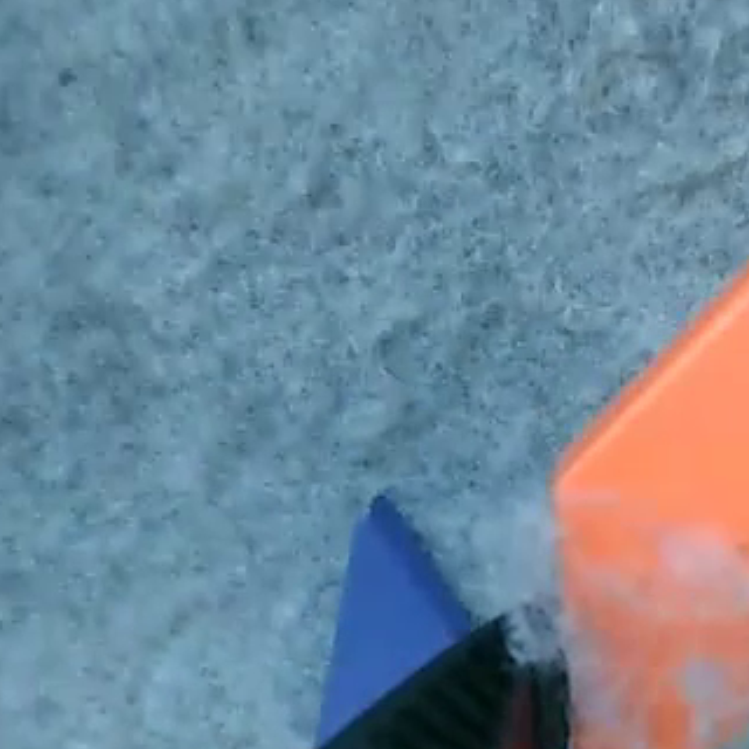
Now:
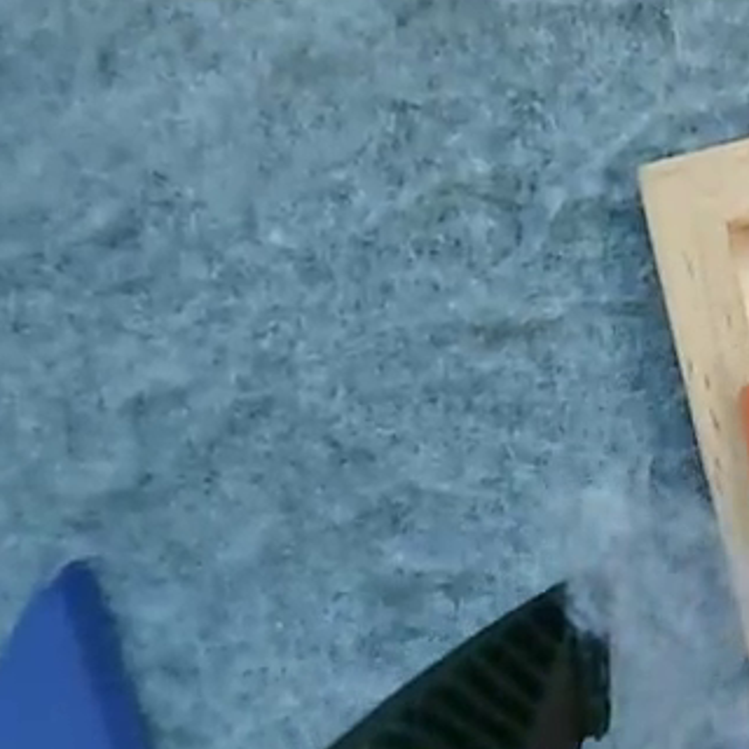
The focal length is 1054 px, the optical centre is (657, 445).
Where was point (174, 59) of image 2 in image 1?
[313, 8]
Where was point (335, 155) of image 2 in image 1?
[490, 58]
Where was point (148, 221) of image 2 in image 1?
[339, 172]
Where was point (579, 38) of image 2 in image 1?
out of view
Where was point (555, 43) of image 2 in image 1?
out of view
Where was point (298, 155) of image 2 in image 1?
[455, 68]
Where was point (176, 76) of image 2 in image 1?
[320, 23]
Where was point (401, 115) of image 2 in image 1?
out of view
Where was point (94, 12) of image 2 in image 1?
out of view
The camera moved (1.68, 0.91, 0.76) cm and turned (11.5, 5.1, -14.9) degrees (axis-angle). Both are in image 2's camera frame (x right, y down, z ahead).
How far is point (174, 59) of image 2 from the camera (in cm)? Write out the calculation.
In image 1: (313, 8)
Lens distortion: small
With the camera's turn undone = (313, 8) rotated by (-11.5, -5.1, 14.9) degrees = (328, 149)
Parallax in x = 328 - 174 = 154 px
Pixels from centre = 328 - 657 = -329 px
Depth = (focal length * move right - pixels from centre * move ahead) / parallax = (1054 * 1.68 - (-329) * 0.76) / 154 = (1770.72 - (-250.04)) / 154 = 2020.76 / 154 = 13.1 cm
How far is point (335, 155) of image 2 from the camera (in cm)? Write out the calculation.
In image 1: (490, 58)
Lens distortion: small
With the camera's turn undone = (490, 58) rotated by (-11.5, -5.1, 14.9) degrees = (480, 239)
Parallax in x = 480 - 335 = 145 px
Pixels from centre = 480 - 657 = -177 px
Depth = (focal length * move right - pixels from centre * move ahead) / parallax = (1054 * 1.68 - (-177) * 0.76) / 145 = (1770.72 - (-134.52)) / 145 = 1905.24 / 145 = 13.1 cm
